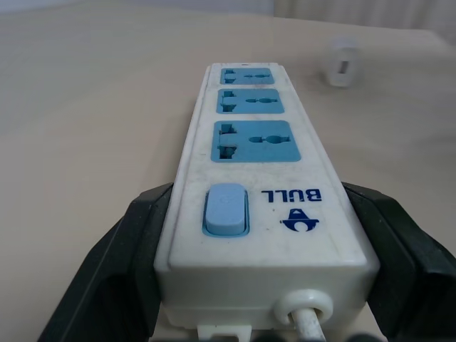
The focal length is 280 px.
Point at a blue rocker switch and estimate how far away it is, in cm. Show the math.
Position in the image: (226, 209)
Opposite edges: (204, 210), (248, 210)
Apparent size = 248 - 204 = 44 px
Actual size ~ 1.2 cm
Distance from the camera = focal length * actual size / apparent size = 280 * 1.2 / 44 = 7.6 cm
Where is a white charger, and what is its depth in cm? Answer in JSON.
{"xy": [342, 63], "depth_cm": 25.7}
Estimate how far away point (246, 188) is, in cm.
9.0
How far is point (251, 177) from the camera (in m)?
0.094
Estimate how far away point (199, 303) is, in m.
0.075
